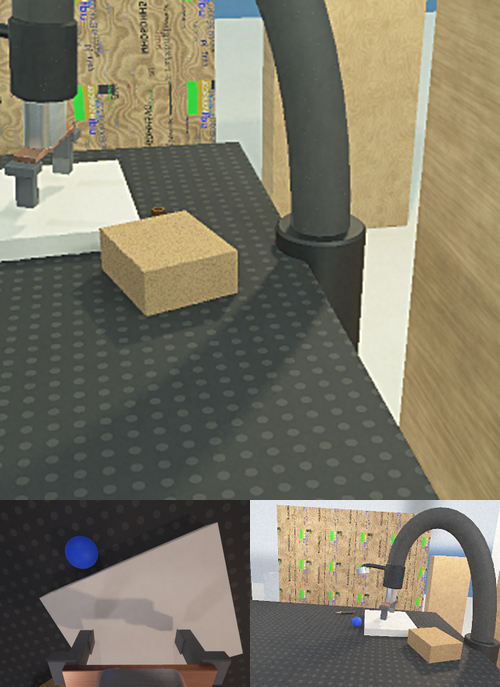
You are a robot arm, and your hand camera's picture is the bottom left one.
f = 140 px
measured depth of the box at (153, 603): 15.7 centimetres
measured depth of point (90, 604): 16.0 centimetres
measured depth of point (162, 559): 14.2 centimetres
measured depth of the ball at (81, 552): 13.2 centimetres
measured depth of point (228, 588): 14.9 centimetres
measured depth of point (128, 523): 15.2 centimetres
